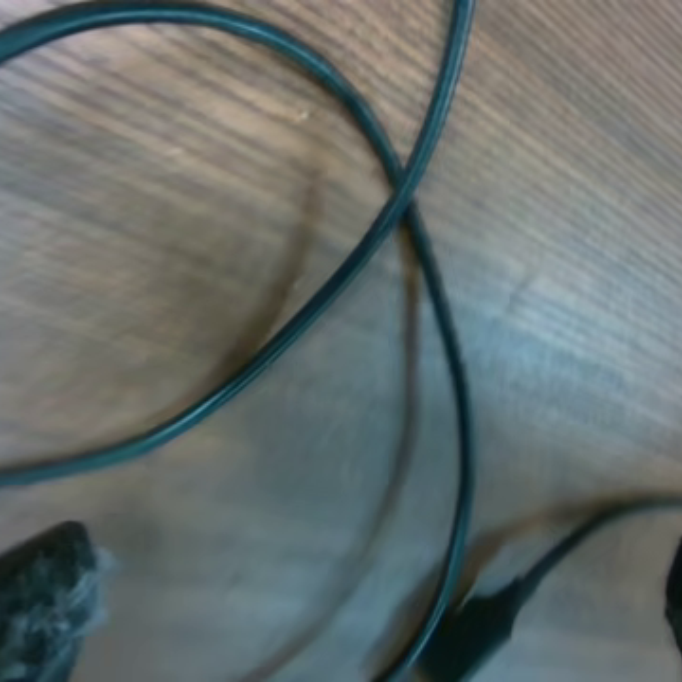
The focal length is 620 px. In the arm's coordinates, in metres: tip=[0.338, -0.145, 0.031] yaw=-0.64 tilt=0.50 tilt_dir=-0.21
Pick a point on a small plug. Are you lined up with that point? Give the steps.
Small plug: at (474, 628)
Spot straight below the gripper: (292, 450)
Error right in the image ≈ 0.050 m
Error up in the image ≈ -0.062 m
Image right, in the arm's axes = (cos(yaw), sin(yaw)) = (cos(-0.64), sin(-0.64)) = (0.802, -0.597)
Image up, in the arm's axes = (-sin(yaw), cos(yaw)) = (0.597, 0.802)
Move = error right × image right + error up × image up = 0.050 × (0.802, -0.597) + (-0.062) × (0.597, 0.802) = (0.003, -0.080) m
New position = tip + move = (0.338, -0.145) + (0.003, -0.080) = (0.341, -0.225) m
Distance to move = √(0.003² + (-0.080)²) = 0.080 m
Lined up (within 0.02 m)? 0.080 ≥ 0.02, so no
